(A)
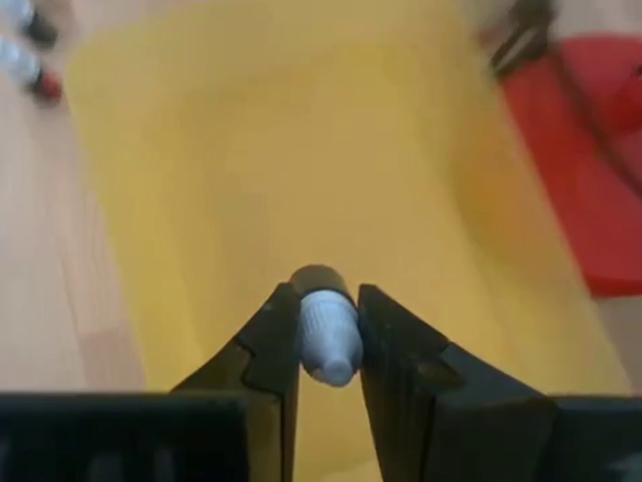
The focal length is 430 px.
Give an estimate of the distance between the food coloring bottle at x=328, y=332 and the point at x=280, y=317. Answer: 13 mm
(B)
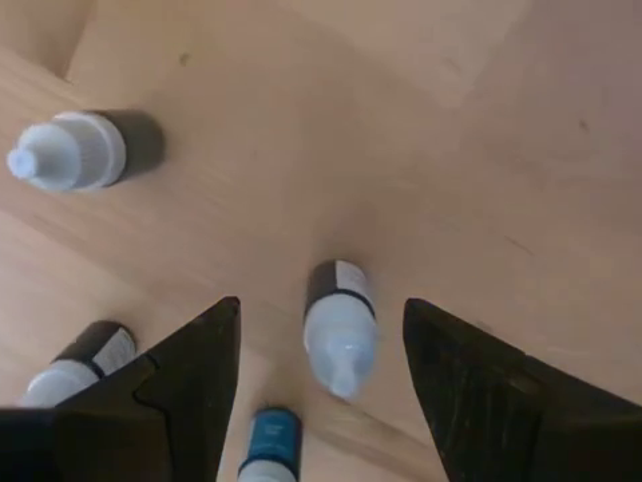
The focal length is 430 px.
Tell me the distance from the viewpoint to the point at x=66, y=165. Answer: 84 mm
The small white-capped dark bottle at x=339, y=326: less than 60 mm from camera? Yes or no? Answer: No
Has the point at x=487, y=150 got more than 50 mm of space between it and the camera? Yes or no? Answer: Yes
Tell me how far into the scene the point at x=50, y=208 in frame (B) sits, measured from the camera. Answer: 129 mm
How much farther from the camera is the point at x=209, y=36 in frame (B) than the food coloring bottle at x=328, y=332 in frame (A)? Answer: 25 mm
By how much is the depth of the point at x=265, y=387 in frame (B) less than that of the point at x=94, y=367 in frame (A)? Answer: 90 mm
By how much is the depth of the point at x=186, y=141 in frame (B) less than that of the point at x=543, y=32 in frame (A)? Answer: 122 mm
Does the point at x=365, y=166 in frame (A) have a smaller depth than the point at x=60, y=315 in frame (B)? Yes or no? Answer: No
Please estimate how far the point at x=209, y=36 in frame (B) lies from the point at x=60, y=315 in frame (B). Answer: 102 mm
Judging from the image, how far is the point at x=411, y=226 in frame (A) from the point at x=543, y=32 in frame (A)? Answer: 127 mm
